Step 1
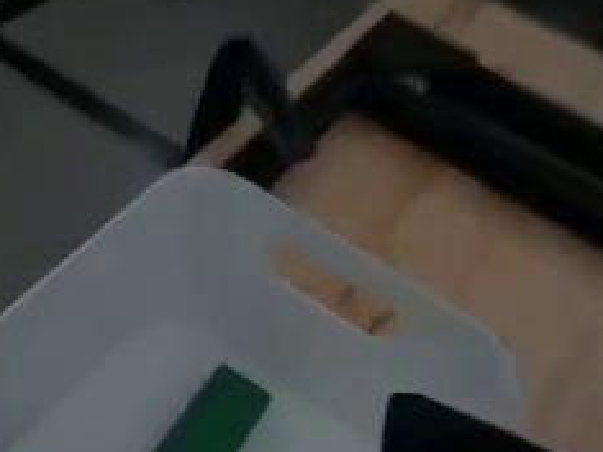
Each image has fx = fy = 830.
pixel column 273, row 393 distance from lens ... 33.9 centimeters
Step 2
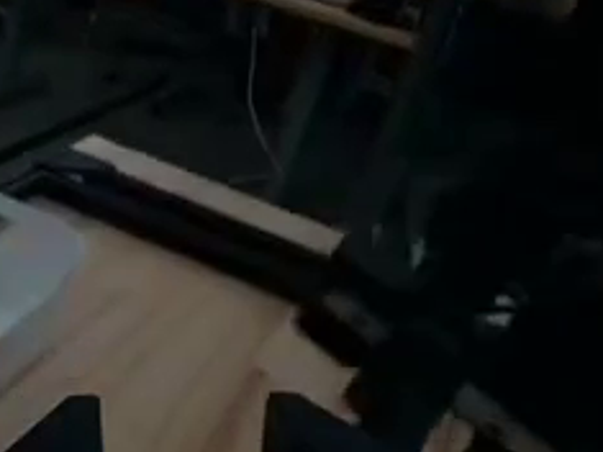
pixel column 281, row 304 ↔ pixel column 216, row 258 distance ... 6.9 centimeters
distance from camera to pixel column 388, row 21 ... 277.5 centimeters
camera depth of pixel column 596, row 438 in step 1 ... 38.5 centimeters
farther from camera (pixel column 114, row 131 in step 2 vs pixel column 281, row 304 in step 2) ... Pixel column 114, row 131 in step 2
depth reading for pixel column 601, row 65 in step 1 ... 60.3 centimeters
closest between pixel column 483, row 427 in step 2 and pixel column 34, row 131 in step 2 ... Pixel column 483, row 427 in step 2
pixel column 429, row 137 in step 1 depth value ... 49.1 centimeters
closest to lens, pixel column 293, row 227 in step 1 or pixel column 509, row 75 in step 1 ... Pixel column 293, row 227 in step 1
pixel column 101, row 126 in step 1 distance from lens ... 175.7 centimeters
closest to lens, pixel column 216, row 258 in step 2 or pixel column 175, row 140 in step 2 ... Pixel column 216, row 258 in step 2
